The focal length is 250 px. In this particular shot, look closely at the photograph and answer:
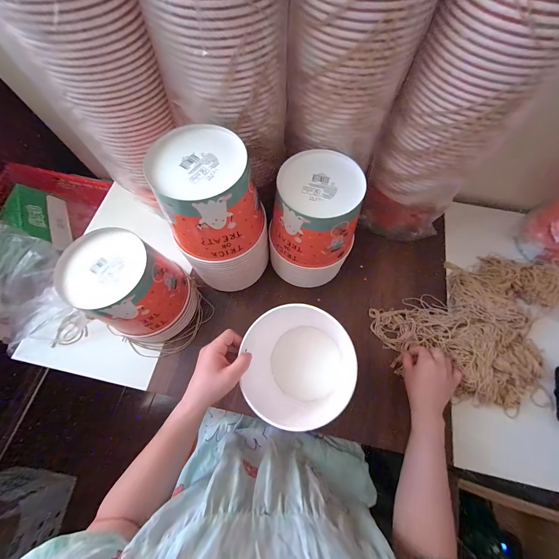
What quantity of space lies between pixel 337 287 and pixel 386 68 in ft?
1.217

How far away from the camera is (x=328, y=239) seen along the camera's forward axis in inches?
15.06

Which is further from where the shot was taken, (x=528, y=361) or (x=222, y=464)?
(x=528, y=361)

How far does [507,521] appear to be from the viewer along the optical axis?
49.8cm

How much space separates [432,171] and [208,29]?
1.141 ft

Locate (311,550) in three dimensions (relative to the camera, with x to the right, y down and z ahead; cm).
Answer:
(3.1, 25.7, 23.7)

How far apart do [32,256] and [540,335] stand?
1141mm

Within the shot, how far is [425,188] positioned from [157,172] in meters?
0.424

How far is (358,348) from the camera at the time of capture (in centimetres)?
51.6

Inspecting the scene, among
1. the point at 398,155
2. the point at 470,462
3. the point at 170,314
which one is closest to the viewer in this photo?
the point at 398,155

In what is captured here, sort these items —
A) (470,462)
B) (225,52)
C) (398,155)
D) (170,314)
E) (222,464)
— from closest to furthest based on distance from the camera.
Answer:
(225,52)
(222,464)
(398,155)
(170,314)
(470,462)

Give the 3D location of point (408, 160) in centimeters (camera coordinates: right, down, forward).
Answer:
(20.7, -19.0, 39.9)

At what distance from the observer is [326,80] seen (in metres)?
0.315

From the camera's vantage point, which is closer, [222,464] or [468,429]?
[222,464]

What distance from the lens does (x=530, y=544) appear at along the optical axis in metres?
0.462

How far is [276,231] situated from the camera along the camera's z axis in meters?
0.433

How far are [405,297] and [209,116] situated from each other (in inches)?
19.44

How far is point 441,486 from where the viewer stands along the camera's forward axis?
1.169ft

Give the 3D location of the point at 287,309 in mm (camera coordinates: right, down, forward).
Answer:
(16, 58, 471)

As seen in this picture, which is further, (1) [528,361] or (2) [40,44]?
(1) [528,361]

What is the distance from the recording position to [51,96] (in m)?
0.356

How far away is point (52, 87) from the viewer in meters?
0.346

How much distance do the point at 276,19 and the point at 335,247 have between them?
292mm
